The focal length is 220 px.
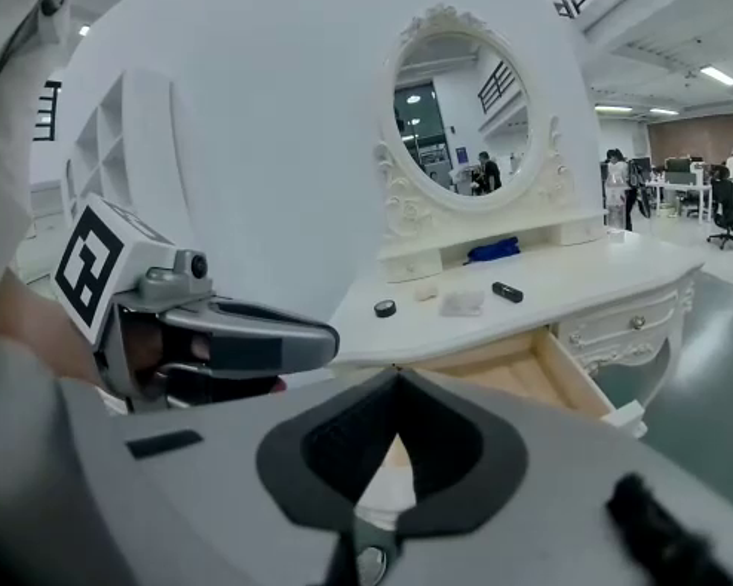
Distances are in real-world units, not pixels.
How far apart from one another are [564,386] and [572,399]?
3.0cm

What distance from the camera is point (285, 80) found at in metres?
0.576

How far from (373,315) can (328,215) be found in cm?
42.2

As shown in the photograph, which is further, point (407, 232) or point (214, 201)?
point (214, 201)

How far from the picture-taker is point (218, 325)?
0.112 m

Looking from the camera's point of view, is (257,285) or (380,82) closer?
(380,82)

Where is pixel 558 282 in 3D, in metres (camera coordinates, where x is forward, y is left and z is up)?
(0.377, -0.409, 0.010)

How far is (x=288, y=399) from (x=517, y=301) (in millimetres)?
434

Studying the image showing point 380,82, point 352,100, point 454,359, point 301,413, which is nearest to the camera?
point 301,413

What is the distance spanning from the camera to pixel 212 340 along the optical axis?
0.366 feet

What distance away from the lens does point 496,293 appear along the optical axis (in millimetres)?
425

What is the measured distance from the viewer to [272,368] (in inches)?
4.92

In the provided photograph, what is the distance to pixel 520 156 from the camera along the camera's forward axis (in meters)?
0.564

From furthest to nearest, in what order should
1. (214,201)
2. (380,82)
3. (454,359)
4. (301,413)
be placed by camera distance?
(214,201) > (380,82) > (454,359) > (301,413)

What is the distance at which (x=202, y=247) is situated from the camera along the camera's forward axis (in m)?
0.923

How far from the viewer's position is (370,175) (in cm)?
66.9

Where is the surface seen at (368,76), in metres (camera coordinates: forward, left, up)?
(0.526, 0.018, 0.692)

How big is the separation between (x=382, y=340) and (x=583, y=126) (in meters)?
0.967

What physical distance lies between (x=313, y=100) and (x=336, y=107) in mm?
90

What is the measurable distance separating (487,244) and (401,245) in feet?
0.936

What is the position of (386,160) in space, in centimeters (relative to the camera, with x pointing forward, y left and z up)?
(62.1, -5.4, 41.1)

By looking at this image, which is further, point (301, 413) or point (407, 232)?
point (407, 232)

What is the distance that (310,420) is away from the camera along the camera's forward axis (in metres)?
0.063
